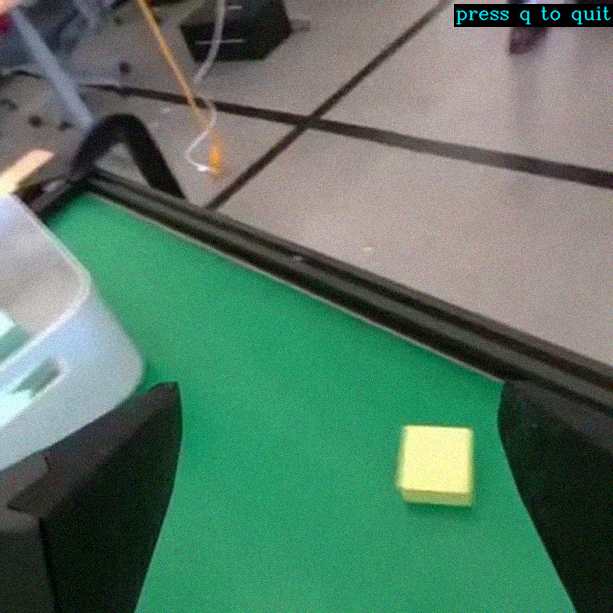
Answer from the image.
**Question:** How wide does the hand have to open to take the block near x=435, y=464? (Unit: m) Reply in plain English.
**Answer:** To grasp the block near x=435, y=464, the gripper must open about 0.032 metres.

